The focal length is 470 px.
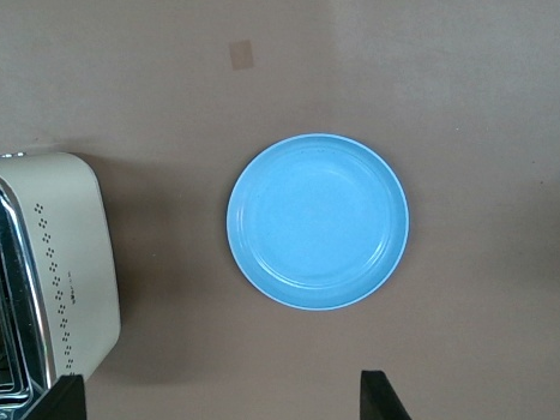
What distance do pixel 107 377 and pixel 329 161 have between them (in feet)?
1.27

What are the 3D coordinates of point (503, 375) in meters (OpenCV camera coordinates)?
(0.266, 0.197, 0.568)

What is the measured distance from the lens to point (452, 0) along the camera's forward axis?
0.49 metres

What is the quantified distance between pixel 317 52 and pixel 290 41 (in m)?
0.03

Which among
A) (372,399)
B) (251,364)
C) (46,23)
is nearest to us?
(372,399)

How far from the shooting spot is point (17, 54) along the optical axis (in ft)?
1.66

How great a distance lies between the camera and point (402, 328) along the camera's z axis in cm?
55.9

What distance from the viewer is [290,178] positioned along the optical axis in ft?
1.70

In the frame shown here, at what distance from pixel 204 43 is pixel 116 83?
0.11 m

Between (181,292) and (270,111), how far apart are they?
0.24 meters

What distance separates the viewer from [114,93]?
0.51m

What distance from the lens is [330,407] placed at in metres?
0.58

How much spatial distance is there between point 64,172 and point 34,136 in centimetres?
10.7

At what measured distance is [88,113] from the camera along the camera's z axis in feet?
1.70

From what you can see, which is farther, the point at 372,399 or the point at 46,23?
the point at 46,23

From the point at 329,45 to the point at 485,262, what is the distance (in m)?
0.30

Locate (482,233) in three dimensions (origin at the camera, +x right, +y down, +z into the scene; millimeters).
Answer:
(228, 26, 536)

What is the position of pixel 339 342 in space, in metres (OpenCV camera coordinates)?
(0.071, 0.159, 0.564)

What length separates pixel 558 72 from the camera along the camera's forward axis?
503 mm

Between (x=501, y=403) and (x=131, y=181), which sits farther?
(x=501, y=403)

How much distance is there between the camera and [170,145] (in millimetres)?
523

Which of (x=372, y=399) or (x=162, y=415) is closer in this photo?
(x=372, y=399)

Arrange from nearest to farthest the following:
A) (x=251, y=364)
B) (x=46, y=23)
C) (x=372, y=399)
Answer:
1. (x=372, y=399)
2. (x=46, y=23)
3. (x=251, y=364)
